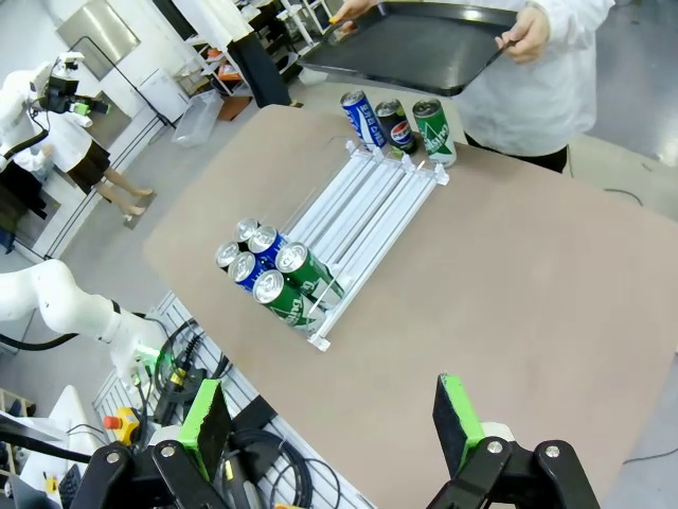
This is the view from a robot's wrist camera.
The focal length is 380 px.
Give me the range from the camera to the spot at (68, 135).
235.6 cm.

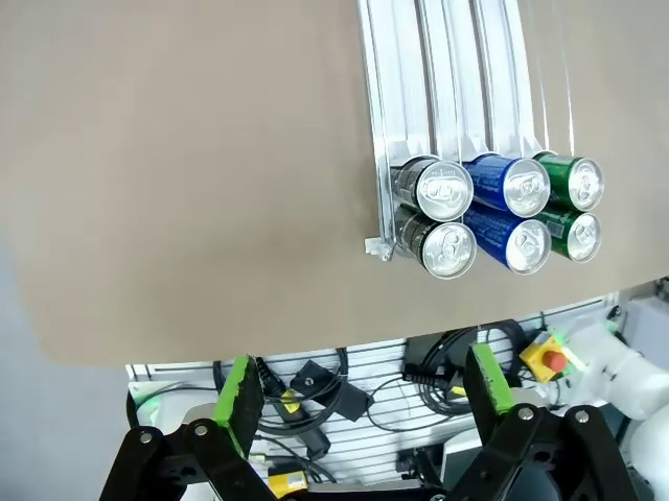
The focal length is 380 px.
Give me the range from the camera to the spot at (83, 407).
151.3 cm.

